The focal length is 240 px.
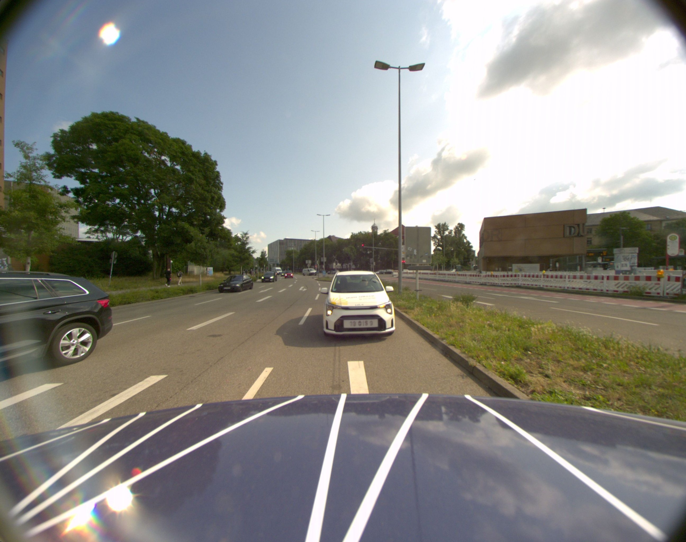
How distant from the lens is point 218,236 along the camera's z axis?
3236 centimetres

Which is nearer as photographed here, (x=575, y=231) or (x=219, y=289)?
(x=219, y=289)

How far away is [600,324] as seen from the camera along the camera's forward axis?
23.3 feet

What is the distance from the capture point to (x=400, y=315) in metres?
7.93

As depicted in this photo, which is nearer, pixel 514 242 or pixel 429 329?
pixel 429 329

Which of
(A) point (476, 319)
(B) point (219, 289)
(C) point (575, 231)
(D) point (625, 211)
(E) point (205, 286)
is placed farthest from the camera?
(D) point (625, 211)

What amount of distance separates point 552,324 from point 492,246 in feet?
78.6

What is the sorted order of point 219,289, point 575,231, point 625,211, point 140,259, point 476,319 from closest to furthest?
1. point 476,319
2. point 219,289
3. point 575,231
4. point 140,259
5. point 625,211

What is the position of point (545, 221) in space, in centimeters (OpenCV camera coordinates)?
(2156, -564, 2584)

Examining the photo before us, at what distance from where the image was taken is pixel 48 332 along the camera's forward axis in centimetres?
392

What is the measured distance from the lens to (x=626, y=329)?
6.49 meters

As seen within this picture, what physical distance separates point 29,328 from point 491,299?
15616 mm

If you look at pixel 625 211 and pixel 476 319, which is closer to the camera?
pixel 476 319

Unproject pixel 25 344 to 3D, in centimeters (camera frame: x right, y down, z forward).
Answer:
(-479, 106, 361)

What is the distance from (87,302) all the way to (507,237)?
108 ft

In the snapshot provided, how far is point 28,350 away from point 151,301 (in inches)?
476

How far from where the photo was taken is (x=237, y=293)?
19.6m

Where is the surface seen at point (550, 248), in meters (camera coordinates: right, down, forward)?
(22.01, -2.69, 25.68)

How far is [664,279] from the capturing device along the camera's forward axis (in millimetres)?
10671

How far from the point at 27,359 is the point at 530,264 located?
115ft

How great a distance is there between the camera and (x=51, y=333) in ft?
12.8

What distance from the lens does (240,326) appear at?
24.9ft

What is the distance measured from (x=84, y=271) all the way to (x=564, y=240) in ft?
173
